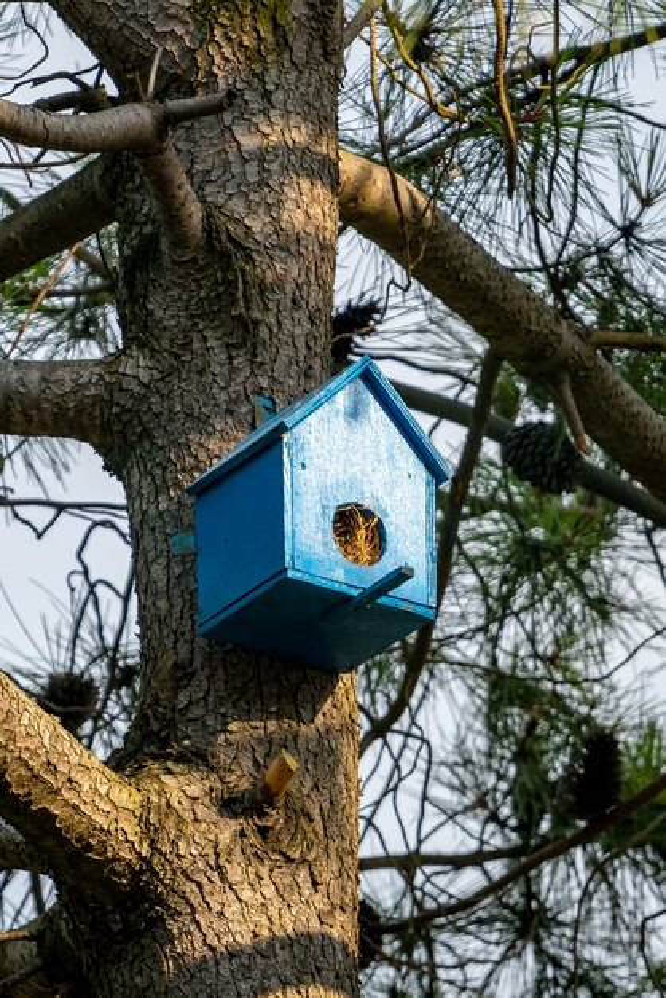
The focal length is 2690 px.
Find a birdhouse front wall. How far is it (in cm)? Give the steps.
Location: (365, 482)
Edges: (327, 402), (395, 598)
Size in the image = √((395 − 327)² + (598 − 402)²) = 207 px
True size ≈ 17.5 cm
Distance from the camera = focal length × true size / size in the image = 2690 × 17.5 / 207 = 227.4 cm
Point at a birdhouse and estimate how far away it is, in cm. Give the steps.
Location: (322, 526)
Edges: (268, 651), (386, 380)
Size in the image = √((386 − 268)² + (651 − 380)²) = 296 px
True size ≈ 24.2 cm
Distance from the camera = focal length × true size / size in the image = 2690 × 24.2 / 296 = 219.9 cm
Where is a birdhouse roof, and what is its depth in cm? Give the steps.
Location: (322, 399)
Edges: (188, 488), (411, 415)
Size in the image = √((411 − 188)² + (488 − 415)²) = 235 px
True size ≈ 20.0 cm
Distance from the camera = focal length × true size / size in the image = 2690 × 20.0 / 235 = 228.9 cm
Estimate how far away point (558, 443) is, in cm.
320.5
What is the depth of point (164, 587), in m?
2.24
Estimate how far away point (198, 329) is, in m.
2.33
